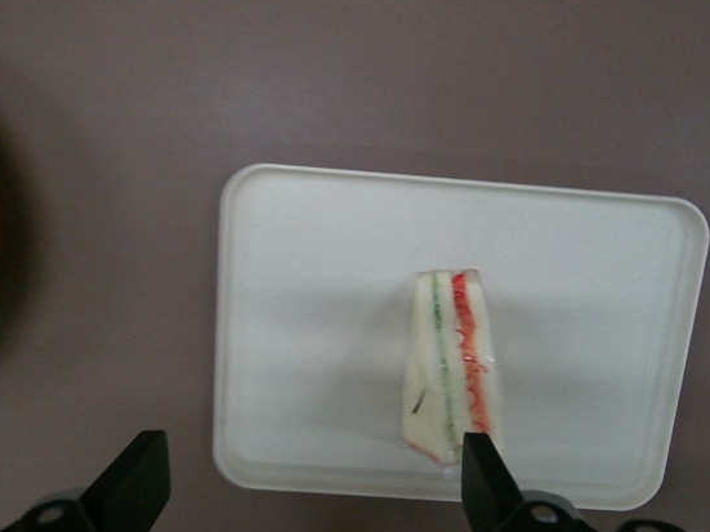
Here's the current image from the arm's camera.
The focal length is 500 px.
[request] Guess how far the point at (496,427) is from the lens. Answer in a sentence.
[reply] Its depth is about 38.5 cm.
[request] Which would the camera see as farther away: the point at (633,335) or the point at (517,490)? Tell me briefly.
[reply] The point at (633,335).
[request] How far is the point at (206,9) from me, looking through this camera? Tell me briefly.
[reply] Maybe 37.1 cm.
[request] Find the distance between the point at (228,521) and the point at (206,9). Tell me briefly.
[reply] Straight line: 41.4 cm.
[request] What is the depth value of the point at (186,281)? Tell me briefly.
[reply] Looks like 39.8 cm.
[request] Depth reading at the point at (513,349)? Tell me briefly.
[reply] Depth: 40.6 cm.
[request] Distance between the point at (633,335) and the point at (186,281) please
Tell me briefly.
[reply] roughly 36.6 cm
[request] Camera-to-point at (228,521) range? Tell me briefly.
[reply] Somewhere near 42.7 cm.
